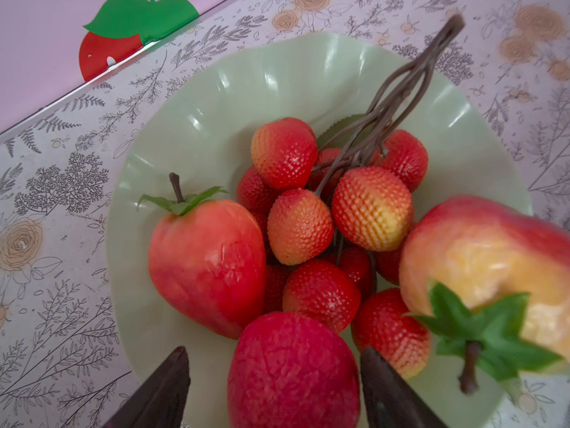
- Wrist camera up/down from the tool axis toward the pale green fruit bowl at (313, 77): Up
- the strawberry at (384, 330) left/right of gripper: Right
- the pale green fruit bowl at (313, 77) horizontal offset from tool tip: 3 cm to the right
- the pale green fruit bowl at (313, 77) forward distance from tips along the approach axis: 14 cm
